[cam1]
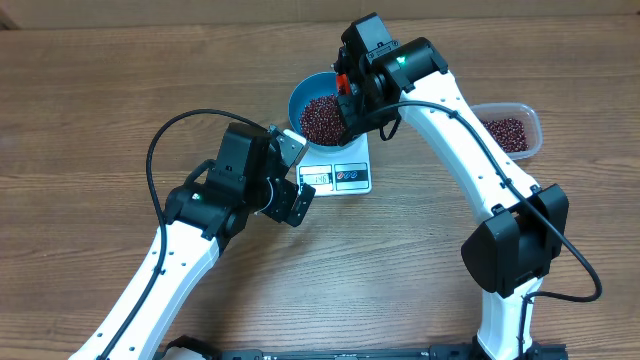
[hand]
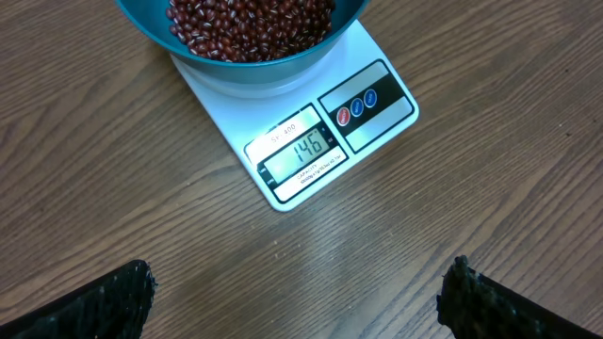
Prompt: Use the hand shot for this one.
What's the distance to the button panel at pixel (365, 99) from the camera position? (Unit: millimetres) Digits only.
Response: 257

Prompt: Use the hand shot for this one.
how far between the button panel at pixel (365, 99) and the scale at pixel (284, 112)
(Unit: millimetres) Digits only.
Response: 69

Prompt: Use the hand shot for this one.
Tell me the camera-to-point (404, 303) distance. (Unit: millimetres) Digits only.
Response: 253

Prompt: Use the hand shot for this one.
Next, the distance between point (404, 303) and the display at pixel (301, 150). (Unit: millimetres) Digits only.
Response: 153

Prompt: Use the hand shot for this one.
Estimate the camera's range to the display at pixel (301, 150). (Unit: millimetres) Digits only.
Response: 247

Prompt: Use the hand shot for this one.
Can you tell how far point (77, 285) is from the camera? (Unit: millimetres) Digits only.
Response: 236

